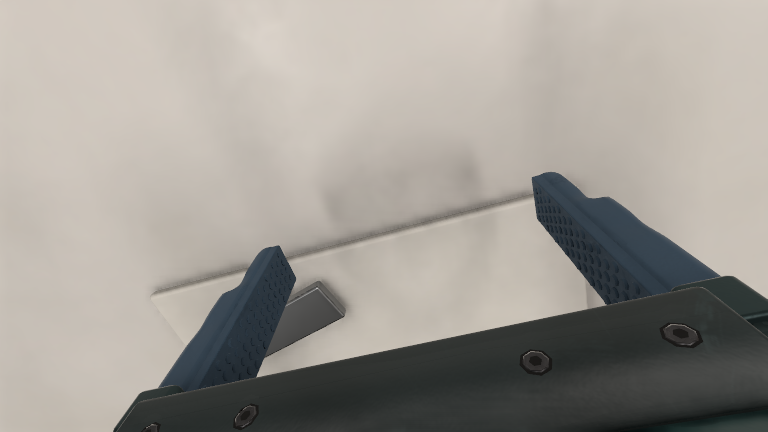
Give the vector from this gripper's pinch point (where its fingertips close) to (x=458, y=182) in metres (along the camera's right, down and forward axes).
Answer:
(0.034, -0.026, 0.047)

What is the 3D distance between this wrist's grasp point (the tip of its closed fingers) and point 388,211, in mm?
58

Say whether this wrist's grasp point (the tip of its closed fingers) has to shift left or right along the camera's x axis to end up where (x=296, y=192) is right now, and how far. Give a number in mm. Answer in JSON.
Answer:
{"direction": "left", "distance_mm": 60}

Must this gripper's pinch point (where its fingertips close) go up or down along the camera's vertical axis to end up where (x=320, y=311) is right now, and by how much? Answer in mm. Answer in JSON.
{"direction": "down", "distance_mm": 55}

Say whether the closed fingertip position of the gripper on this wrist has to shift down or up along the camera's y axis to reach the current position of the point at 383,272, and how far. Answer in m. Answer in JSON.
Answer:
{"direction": "down", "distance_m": 0.029}

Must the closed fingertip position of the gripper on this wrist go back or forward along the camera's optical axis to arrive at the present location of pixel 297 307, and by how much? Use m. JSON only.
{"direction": "forward", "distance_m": 0.071}

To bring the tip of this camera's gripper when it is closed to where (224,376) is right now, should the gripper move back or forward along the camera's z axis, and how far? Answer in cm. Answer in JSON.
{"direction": "back", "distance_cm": 5.1}

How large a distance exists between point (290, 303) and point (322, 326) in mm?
27

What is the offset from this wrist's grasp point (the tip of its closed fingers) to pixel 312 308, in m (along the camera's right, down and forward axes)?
(-0.055, 0.052, 0.071)

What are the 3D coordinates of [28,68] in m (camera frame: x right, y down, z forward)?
(-0.182, -0.075, 0.178)

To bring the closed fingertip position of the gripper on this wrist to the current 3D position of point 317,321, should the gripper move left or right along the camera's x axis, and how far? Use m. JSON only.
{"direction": "left", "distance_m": 0.052}

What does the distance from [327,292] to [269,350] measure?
65 millimetres

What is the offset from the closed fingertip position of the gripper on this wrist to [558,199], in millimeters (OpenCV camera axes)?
(50, -13, -34)

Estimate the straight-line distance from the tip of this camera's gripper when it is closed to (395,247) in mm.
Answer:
60

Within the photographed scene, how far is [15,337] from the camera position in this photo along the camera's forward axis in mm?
264

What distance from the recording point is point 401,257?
0.214m

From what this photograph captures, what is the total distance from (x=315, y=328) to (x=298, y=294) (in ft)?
0.091

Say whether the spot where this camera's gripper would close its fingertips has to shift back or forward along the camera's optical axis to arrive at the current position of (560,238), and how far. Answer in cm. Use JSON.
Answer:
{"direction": "back", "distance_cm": 3.0}

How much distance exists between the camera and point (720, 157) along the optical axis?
0.621ft

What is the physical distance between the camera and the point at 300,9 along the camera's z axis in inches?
6.43
